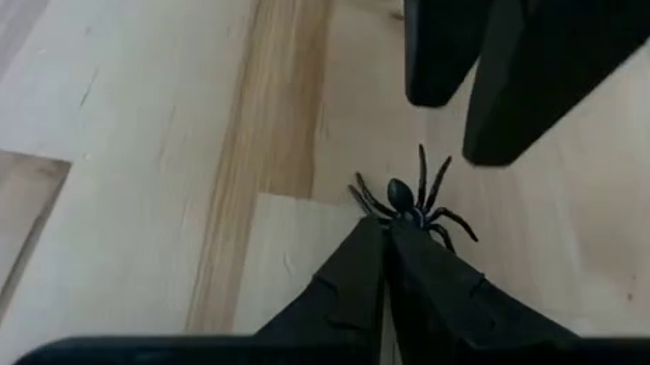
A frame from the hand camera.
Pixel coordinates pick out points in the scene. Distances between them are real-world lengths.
Prompt: Point <388, 42> from point <83, 158>, distance? Roughly is fine. Don't use digits.
Response: Nine centimetres.

Prompt: How far from the camera would you say point <388, 42> is? Roughly is fine. Don't use digits.
Response: Fourteen centimetres.

Prompt: Give the depth of the black spider decoration @ <408, 202> relative to the camera. Roughly is fine. Don't use digits.
Response: Eleven centimetres.

Prompt: Is the camera more than 5 centimetres away from point <184, 59>?
Response: Yep.

Prompt: how far away is point <206, 331> from the camera in this shot
Roughly is fine. Don't use digits.
Response: Ten centimetres.

Prompt: Under 17 centimetres from the camera, point <226, 76>?
Response: Yep.

Prompt: Where along the depth axis is point <592, 55>, counting from the camera? Roughly is fine. Don't use digits.
Response: Eight centimetres.

Prompt: distance camera point <83, 158>
Roughly is fine. Don't use digits.
Response: Eleven centimetres.

